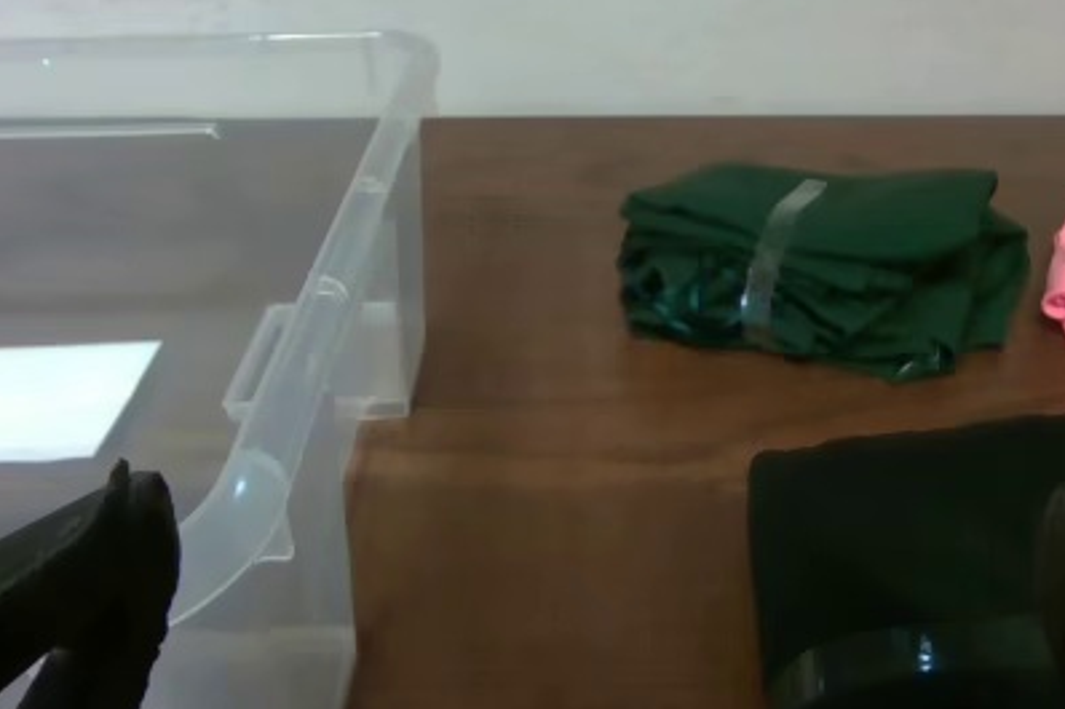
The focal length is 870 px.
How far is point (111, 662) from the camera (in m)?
0.084
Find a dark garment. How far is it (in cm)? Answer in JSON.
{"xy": [895, 517], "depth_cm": 25.4}
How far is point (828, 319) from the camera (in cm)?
36.6
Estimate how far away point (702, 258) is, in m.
0.385
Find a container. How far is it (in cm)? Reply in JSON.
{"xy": [151, 191], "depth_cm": 37.2}
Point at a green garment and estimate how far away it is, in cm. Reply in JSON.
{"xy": [908, 258], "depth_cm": 36.7}
